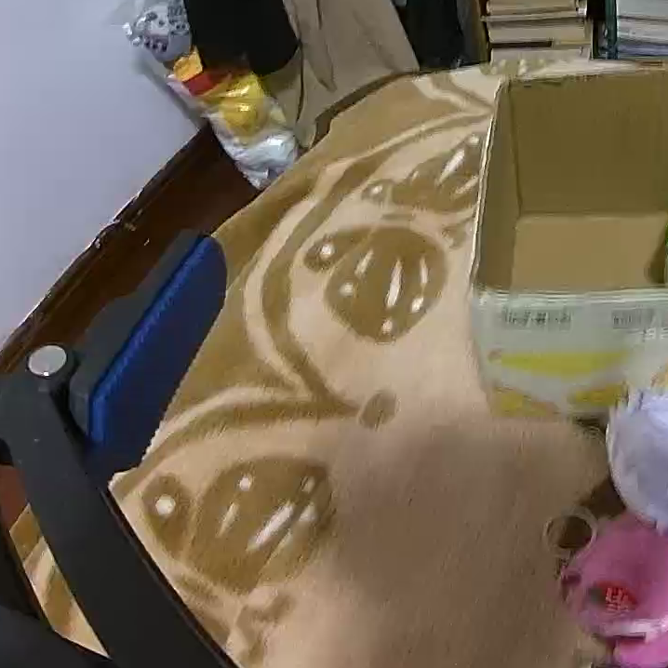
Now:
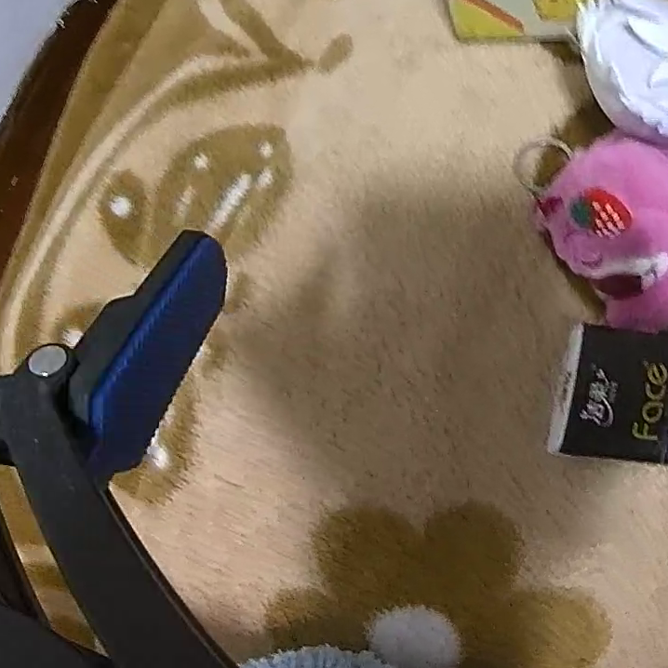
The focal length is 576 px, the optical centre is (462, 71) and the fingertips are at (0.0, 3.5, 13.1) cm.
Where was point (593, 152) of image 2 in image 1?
[611, 539]
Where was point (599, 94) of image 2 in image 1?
[621, 489]
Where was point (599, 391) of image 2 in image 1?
out of view
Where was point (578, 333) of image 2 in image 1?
out of view
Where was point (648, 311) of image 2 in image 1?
[651, 654]
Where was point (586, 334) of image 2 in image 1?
out of view
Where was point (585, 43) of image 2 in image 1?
[612, 443]
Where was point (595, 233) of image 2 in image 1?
[607, 608]
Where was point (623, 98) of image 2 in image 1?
[641, 502]
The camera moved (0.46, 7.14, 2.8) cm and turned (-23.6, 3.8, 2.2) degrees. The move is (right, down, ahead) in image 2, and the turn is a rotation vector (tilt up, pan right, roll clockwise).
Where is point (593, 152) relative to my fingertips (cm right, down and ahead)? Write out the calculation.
In image 1: (611, 539)
Lens distortion: too large to triangulate
Estimated depth: about 19.7 cm
Right of the camera = (x - centre x) * depth / focal length = (593 - 462) * 19.7 / 576 = 4.5 cm
Down from the camera = (y - centre y) * depth / focal length = (152 - 71) * 19.7 / 576 = 2.8 cm
Offset = (right, down, depth) - fingertips = (4.5, 2.8, 19.7) - (0.0, 3.5, 13.1) = (4.5, -0.7, 6.6) cm
Between the fingers? no
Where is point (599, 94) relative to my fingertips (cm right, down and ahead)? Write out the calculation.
In image 1: (621, 489)
Lens distortion: too large to triangulate
Estimated depth: about 20.5 cm
Right of the camera = (x - centre x) * depth / focal length = (599 - 462) * 20.5 / 576 = 4.9 cm
Down from the camera = (y - centre y) * depth / focal length = (94 - 71) * 20.5 / 576 = 0.8 cm
Offset = (right, down, depth) - fingertips = (4.9, 0.8, 20.5) - (0.0, 3.5, 13.1) = (4.9, -2.7, 7.4) cm
Between the fingers? no
